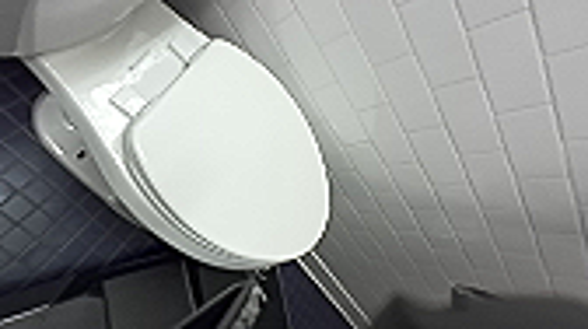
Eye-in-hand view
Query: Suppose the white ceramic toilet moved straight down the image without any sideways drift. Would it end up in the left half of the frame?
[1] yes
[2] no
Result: 1
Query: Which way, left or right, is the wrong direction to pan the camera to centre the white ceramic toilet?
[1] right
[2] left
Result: 1
